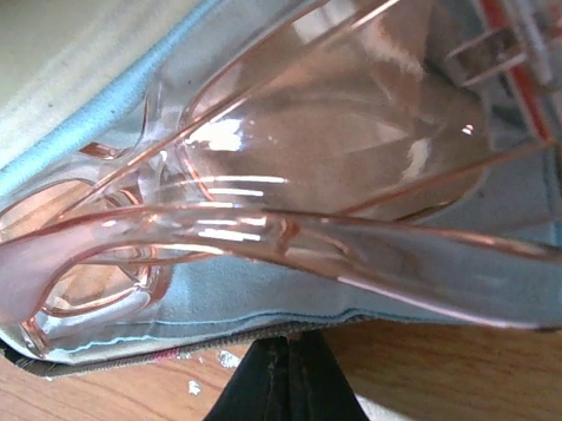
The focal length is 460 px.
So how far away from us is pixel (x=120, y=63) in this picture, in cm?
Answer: 10.7 centimetres
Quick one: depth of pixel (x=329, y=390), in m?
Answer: 0.067 metres
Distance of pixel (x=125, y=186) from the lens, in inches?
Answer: 4.5 inches
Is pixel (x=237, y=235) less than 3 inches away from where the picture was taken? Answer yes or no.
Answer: no
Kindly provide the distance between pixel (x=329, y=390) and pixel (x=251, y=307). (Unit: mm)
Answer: 31 millimetres
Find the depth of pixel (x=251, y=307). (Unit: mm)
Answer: 95 millimetres
